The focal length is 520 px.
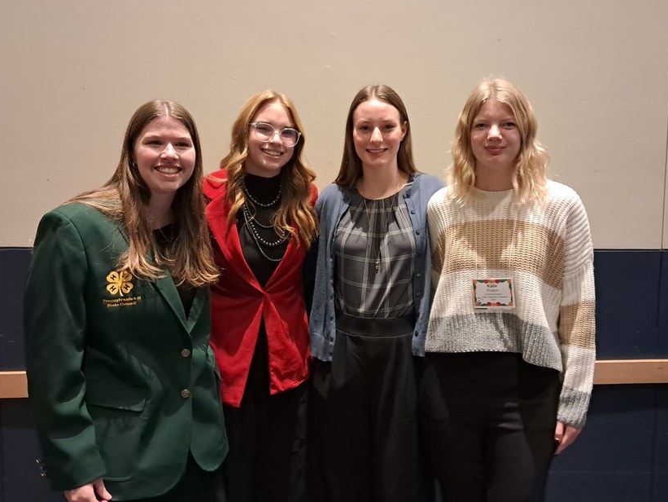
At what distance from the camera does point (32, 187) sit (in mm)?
2176

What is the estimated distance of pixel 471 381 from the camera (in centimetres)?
162

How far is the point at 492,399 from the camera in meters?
1.60

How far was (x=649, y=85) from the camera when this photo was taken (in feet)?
7.60

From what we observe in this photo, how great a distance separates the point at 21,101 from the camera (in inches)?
84.6

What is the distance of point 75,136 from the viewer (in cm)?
218

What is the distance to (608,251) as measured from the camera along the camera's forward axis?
2331 millimetres

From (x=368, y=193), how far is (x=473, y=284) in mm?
507

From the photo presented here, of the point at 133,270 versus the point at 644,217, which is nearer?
the point at 133,270

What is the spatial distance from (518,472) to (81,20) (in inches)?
92.0

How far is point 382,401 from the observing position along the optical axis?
172 centimetres

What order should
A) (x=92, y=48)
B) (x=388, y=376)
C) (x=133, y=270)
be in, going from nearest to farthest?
(x=133, y=270)
(x=388, y=376)
(x=92, y=48)

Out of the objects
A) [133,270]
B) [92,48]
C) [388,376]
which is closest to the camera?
[133,270]

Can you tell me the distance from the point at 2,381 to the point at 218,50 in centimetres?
164

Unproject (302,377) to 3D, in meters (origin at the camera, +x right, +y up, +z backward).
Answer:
(-0.11, -0.45, -1.83)

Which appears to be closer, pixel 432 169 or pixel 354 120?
pixel 354 120

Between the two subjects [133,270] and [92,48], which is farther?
[92,48]

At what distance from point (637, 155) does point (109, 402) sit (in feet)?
7.68

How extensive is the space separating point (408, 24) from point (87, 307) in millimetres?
1721

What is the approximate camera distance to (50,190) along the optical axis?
2187mm

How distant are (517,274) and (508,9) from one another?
130 cm

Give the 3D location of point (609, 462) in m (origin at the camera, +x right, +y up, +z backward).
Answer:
(1.28, -0.98, -2.41)

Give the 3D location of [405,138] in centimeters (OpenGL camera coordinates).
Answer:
(27, 42, -193)
